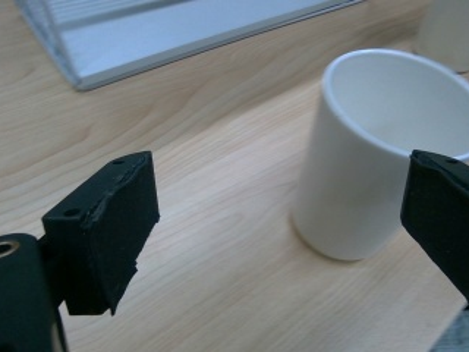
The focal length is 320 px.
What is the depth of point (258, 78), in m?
0.310
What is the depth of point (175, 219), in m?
0.208
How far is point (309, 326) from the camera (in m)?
0.175
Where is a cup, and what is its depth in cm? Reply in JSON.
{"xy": [400, 106], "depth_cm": 17.6}
